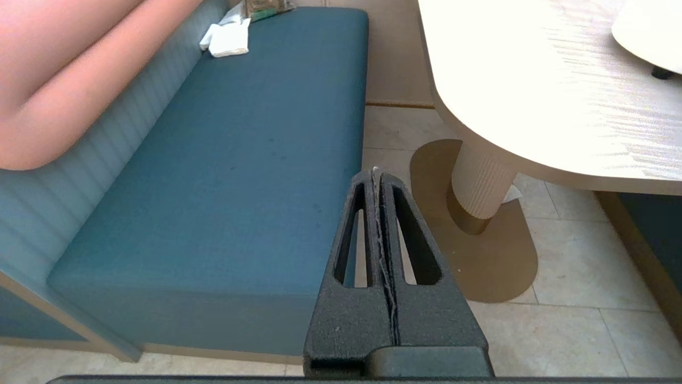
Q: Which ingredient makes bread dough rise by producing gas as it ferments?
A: Yeast
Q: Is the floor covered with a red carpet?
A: No, the floor is covered with pale tiles.
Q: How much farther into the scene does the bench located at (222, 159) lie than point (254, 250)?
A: 0.159 m
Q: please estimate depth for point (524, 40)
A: 0.532 m
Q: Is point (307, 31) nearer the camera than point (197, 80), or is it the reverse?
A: point (197, 80)
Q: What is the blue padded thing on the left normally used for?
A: It is normally used for sitting on.
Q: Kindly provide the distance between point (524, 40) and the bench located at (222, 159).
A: 0.616 m
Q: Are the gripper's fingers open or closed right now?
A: The gripper is closed, with its two fingers pressed together.
